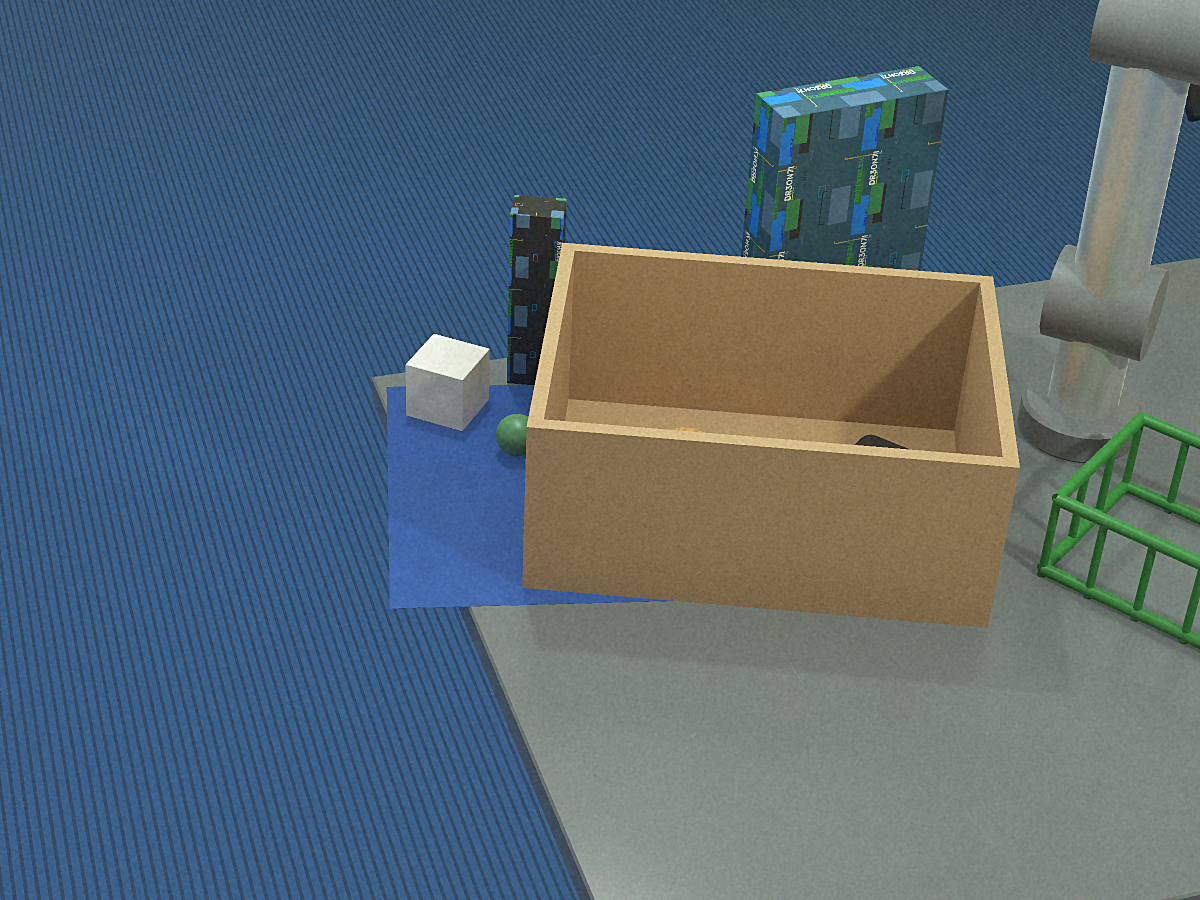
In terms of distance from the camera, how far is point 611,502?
1716mm

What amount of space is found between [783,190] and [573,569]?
434 mm

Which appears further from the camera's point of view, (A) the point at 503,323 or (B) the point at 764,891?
(A) the point at 503,323

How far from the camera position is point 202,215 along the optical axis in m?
3.85

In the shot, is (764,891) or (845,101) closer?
(764,891)

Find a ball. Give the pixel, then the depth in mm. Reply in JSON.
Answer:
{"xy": [512, 434], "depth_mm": 1907}

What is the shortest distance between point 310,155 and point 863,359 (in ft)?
7.57

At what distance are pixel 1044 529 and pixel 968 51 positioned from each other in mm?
2893

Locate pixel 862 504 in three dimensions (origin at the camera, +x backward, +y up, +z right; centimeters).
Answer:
(-169.6, -4.5, 21.6)

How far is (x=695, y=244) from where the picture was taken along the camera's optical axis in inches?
151.01

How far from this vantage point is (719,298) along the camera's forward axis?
1.93m

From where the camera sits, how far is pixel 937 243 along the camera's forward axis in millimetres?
3877

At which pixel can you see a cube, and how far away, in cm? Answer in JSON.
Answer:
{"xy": [447, 382], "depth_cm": 193.6}

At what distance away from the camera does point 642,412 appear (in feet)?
6.54

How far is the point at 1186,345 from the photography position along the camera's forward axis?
2142mm

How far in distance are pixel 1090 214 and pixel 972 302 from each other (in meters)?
0.14

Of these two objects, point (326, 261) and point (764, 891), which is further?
point (326, 261)

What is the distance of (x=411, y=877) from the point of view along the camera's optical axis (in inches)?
100.32

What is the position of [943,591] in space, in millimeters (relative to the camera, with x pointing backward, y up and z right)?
(-1742, -120, 290)
